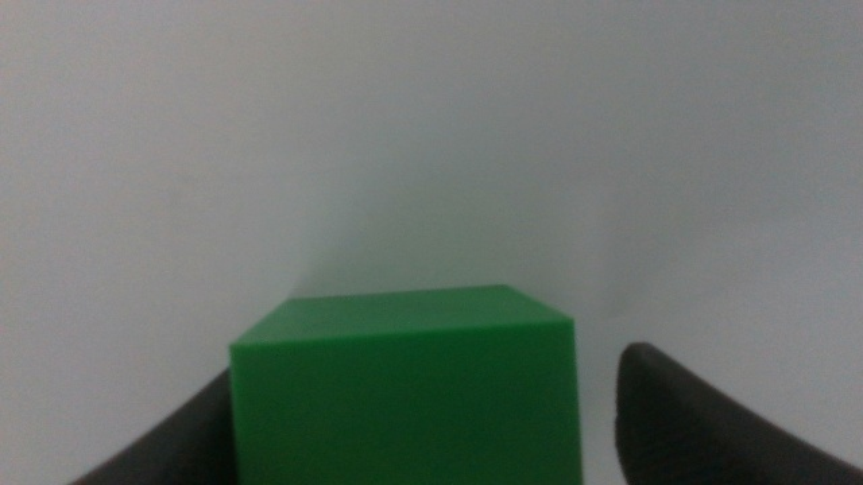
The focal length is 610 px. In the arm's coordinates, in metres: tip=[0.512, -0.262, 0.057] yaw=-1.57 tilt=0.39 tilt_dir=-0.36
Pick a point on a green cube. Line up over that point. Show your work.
Green cube: at (403, 391)
Where the gripper would land: (451, 401)
Offset right in the image ≈ -0.012 m
Offset up in the image ≈ 0.008 m
Image right, in the arm's axes = (cos(yaw), sin(yaw)) = (cos(-1.57), sin(-1.57)) = (0.001, -1.000)
Image up, in the arm's axes = (-sin(yaw), cos(yaw)) = (1.000, 0.001)
Move = offset right × image right + offset up × image up = -0.012 × (0.001, -1.000) + 0.008 × (1.000, 0.001) = (0.008, 0.012) m
Target = tip + move = (0.512, -0.262) + (0.008, 0.012) = (0.520, -0.250) m
Distance to move = √(0.008² + 0.012²) = 0.014 m
Lined up before moving (within 0.02 m)? 0.014 < 0.02, so yes
